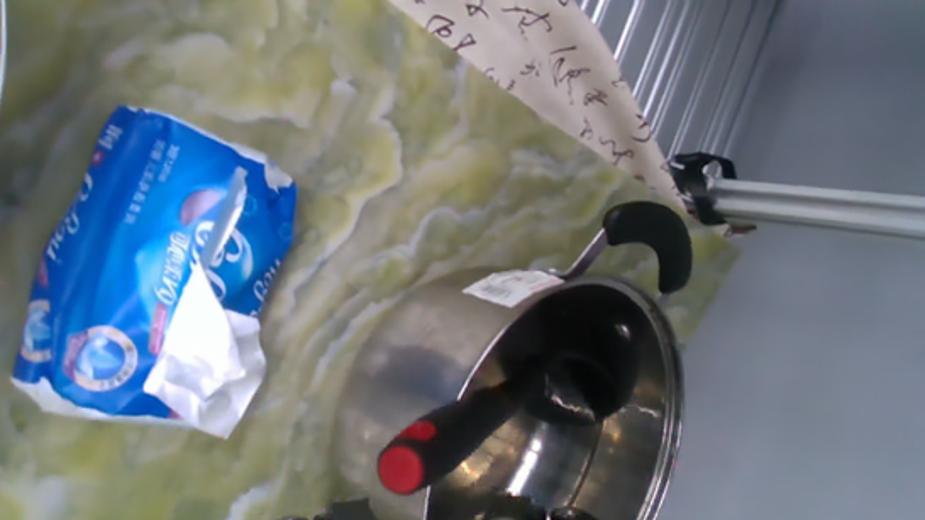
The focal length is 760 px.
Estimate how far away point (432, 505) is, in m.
0.543
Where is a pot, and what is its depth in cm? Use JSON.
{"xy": [487, 320], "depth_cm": 42.1}
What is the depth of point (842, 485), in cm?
75.5
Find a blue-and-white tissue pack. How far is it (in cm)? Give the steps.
Location: (141, 353)
Edge pixels: (128, 418), (194, 128)
Apparent size = sqrt((194 - 128)**2 + (418 - 128)**2) = 297 px
Real size ~ 14.1 cm
Distance from the camera = focal length * real size / apparent size = 760 * 14.1 / 297 = 36.1 cm
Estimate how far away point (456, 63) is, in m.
0.513
